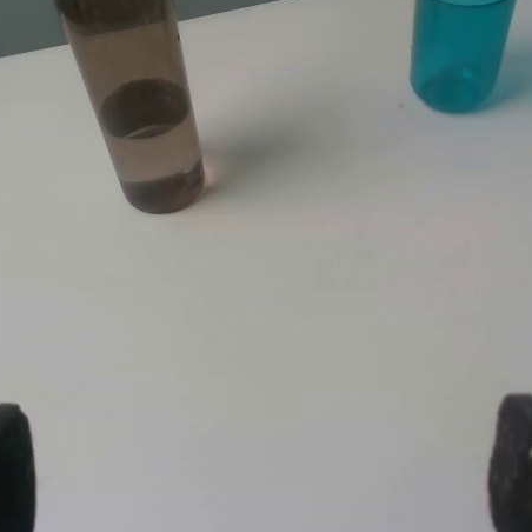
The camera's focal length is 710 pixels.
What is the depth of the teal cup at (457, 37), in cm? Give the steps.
True span ≈ 6.2 cm
Edge pixels: (413, 34), (505, 42)
Apparent span = √((505 − 413)² + (42 − 34)²) = 92 px
Depth = focal length × true span ÷ apparent span = 710 × 6.2 ÷ 92 = 47.8 cm
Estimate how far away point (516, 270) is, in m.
0.434
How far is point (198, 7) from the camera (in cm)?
80.2
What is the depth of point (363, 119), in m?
0.536
